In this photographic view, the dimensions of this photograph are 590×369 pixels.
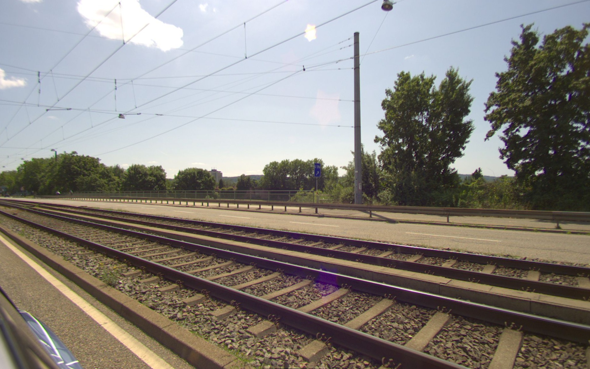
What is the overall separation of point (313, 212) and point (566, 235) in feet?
43.8

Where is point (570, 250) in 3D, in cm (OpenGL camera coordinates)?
(747, -173, -818)

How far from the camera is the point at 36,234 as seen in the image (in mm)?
10350

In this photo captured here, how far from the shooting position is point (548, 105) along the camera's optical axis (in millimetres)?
15549

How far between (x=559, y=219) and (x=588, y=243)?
9.89 ft

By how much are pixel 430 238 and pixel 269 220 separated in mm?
8682

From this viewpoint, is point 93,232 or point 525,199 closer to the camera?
point 93,232

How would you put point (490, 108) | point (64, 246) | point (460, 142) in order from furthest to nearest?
point (460, 142)
point (490, 108)
point (64, 246)

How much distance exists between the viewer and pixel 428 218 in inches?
665

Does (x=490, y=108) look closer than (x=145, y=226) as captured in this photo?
No

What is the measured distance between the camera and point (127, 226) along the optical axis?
11363 millimetres

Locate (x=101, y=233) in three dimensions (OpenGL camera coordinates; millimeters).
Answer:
(-6557, -1681, -10662)

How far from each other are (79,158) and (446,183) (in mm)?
86184

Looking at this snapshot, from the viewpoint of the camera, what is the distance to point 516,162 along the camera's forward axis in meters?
17.4

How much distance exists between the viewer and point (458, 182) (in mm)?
24167

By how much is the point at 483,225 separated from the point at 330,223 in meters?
6.84

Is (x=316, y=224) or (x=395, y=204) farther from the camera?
(x=395, y=204)

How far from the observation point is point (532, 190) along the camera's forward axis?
19.5m

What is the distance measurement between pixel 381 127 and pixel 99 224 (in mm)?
23256

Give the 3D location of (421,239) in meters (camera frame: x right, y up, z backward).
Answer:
(4.20, -1.75, -9.81)

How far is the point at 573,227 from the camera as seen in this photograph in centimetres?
1259

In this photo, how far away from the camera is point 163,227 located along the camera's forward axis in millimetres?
11553

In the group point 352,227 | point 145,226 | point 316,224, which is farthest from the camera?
point 316,224
